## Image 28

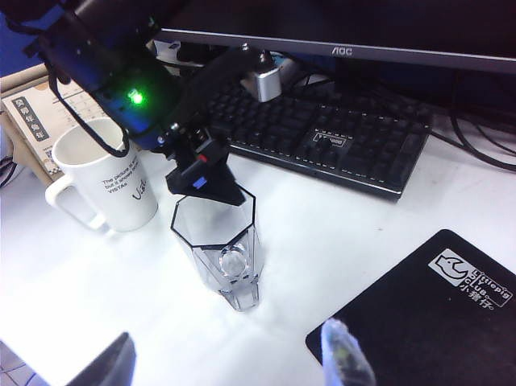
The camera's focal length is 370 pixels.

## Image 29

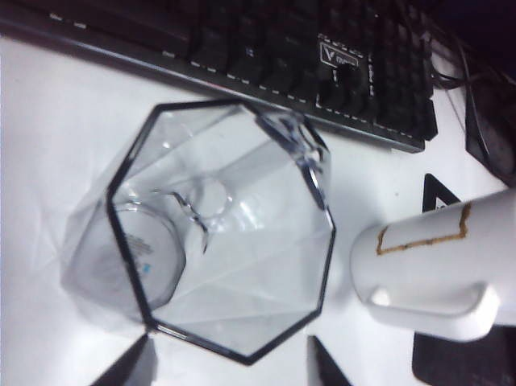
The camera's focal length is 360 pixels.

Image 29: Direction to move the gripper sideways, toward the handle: right.
